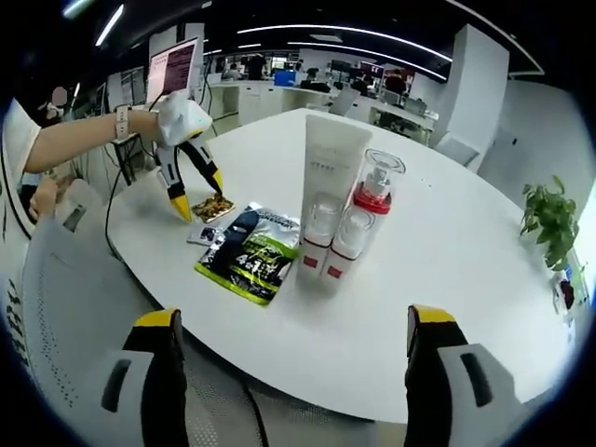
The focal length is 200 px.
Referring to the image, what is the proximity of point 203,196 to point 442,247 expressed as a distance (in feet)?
1.615

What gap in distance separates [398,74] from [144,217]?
5.126m

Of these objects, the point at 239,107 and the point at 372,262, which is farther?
the point at 239,107

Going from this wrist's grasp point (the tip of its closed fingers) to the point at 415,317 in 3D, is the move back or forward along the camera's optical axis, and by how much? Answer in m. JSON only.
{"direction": "back", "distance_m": 0.045}

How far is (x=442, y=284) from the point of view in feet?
0.825

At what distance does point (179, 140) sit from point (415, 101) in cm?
395.9

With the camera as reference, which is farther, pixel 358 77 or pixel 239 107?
pixel 358 77

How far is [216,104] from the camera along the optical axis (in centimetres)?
286.1

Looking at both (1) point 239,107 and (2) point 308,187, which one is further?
(1) point 239,107

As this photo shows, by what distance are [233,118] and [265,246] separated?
11.903 ft

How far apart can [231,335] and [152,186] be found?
39.2cm

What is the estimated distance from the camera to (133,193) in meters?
0.352

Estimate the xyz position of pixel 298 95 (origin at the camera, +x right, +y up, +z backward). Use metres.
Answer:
(0.046, 1.855, -2.403)

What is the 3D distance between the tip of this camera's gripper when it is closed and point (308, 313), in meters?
0.103

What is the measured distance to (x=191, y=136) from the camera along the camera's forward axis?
0.230 metres

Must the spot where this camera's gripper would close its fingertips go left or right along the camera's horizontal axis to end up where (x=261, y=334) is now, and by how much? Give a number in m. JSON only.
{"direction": "left", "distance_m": 0.049}

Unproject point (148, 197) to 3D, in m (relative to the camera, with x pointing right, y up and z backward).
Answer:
(-0.323, 0.058, -0.344)

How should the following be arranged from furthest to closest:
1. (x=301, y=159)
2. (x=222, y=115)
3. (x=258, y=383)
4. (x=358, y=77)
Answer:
(x=358, y=77) > (x=222, y=115) > (x=301, y=159) > (x=258, y=383)

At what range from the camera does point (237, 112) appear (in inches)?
126.22

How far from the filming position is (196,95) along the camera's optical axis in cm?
266.6

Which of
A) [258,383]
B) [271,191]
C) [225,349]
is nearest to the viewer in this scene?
[258,383]

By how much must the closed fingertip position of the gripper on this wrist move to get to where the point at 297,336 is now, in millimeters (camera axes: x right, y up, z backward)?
(-9, -71, -68)

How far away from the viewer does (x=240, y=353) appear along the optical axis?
174 millimetres

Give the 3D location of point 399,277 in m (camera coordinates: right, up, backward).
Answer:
(0.156, -0.081, -0.260)

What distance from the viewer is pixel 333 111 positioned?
1892 mm

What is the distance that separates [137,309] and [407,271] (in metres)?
0.404

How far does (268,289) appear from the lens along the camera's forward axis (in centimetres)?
23.5
